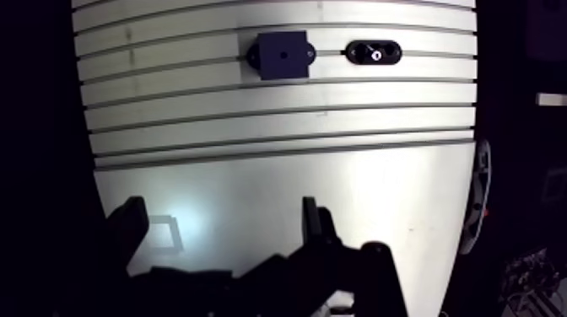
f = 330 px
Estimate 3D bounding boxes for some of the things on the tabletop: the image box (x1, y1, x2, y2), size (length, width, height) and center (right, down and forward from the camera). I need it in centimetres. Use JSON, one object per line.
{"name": "black oval plastic part", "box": [344, 40, 402, 65], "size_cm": [10.6, 4.1, 5.2], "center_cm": [16.2, -18.6, 52.2]}

